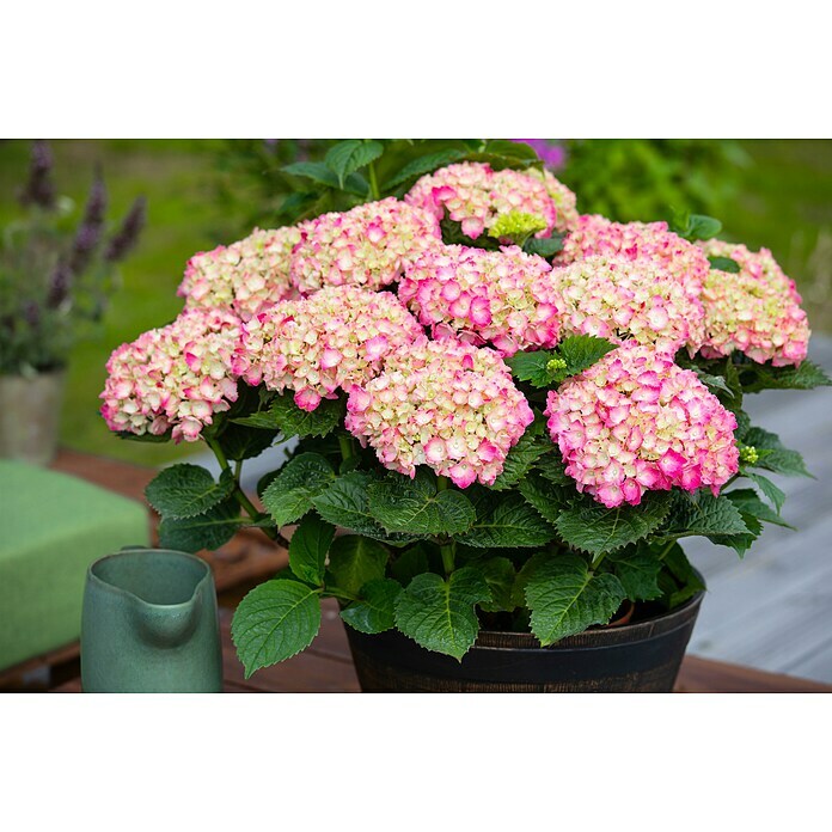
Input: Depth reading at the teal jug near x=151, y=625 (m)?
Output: Around 1.96 meters.
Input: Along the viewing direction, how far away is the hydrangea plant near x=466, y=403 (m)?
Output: 1.85 meters from the camera.
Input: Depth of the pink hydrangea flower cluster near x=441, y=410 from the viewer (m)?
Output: I'd estimate 1.86 meters.
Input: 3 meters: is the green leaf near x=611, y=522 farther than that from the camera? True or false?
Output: False.
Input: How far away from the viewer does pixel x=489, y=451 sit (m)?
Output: About 1.85 meters from the camera.
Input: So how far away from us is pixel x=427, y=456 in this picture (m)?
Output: The camera is 1.86 meters from pixel x=427, y=456.
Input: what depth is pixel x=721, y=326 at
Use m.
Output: It's about 2.06 meters away.
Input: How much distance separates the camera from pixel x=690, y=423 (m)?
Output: Somewhere near 1.86 meters.
